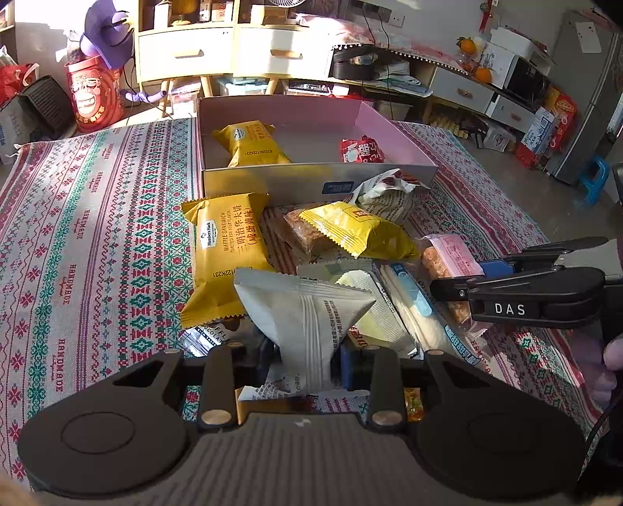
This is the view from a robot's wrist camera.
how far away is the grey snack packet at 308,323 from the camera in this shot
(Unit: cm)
13.2
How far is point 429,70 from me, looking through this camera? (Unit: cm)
107.2
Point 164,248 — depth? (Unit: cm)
22.2
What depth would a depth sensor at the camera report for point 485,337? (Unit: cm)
20.7
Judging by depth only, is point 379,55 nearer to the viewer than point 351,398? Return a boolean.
False
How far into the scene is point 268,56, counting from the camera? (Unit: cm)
91.2
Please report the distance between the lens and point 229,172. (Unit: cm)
22.2
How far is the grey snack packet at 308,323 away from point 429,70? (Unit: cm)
148.7
